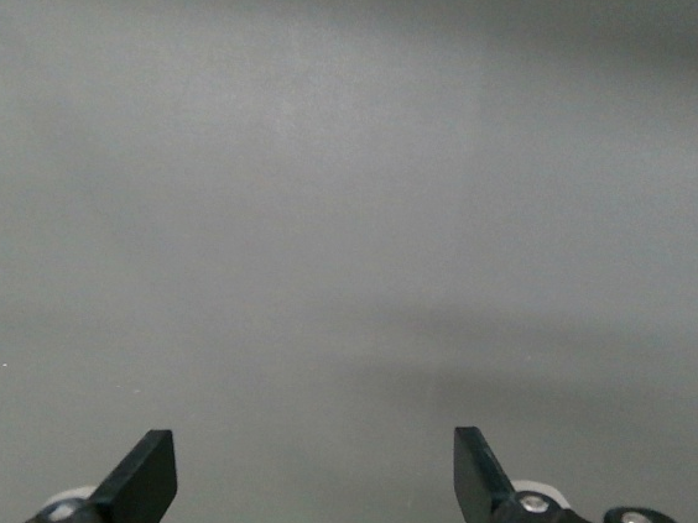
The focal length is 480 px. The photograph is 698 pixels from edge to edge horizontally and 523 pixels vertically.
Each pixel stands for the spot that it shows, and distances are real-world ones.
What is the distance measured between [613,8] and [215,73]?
43.4 centimetres

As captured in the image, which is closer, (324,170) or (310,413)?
(324,170)

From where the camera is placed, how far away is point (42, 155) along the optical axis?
58.9cm

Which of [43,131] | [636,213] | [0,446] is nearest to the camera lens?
[636,213]

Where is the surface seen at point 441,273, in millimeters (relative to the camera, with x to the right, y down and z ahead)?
(109, 15, 567)

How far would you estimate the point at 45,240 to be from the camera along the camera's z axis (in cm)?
60.6

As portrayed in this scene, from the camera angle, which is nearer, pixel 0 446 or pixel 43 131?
pixel 43 131

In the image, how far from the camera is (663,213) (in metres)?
0.53

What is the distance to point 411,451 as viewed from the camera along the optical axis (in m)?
0.61

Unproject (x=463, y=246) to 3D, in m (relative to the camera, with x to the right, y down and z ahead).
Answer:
(0.133, -0.017, 0.560)

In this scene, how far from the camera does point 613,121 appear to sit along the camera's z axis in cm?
52.5

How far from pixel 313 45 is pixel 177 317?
366 millimetres

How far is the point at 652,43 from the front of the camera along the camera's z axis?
0.51 m

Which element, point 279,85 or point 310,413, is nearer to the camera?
point 279,85

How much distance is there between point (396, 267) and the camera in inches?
22.48

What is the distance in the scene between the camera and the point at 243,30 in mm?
546

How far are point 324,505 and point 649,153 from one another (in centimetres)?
58.2

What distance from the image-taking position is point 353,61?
0.54 m

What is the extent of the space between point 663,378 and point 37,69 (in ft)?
2.73

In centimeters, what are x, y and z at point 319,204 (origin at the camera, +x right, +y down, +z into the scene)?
(-3.4, -6.7, 56.8)

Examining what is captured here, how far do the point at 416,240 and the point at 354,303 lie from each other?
10.6 cm

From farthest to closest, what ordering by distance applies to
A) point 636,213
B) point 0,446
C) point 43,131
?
point 0,446 → point 43,131 → point 636,213

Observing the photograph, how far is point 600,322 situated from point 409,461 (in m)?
0.29
